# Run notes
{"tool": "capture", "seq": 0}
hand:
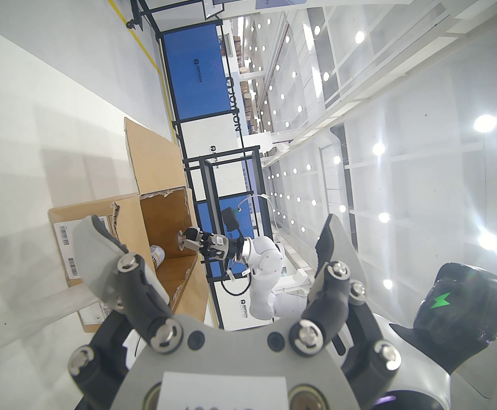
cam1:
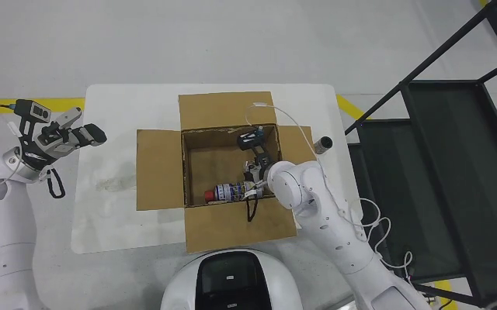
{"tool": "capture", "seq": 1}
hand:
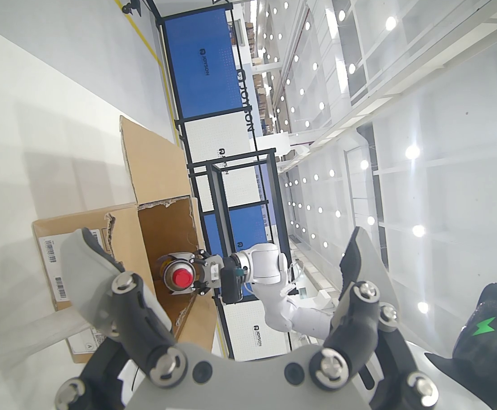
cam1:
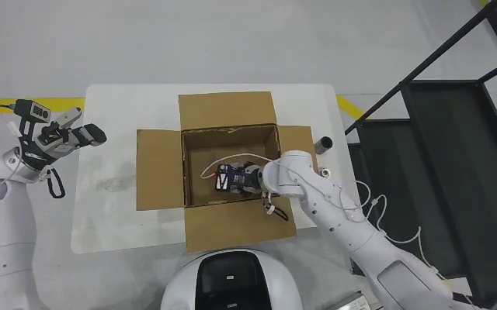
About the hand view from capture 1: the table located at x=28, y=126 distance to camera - 0.32 m
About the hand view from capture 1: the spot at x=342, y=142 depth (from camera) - 5.72 m
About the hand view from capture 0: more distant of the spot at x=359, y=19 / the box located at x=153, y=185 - The spot at x=359, y=19
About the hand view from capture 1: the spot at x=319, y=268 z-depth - 6.76 m
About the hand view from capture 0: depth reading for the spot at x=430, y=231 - 3.68 m
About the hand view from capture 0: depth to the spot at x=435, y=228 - 3.61 m
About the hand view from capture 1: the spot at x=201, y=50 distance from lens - 3.32 m
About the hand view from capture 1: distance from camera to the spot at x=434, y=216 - 3.95 m
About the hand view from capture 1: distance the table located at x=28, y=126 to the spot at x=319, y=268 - 7.28 m
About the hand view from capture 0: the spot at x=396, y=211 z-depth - 4.20 m
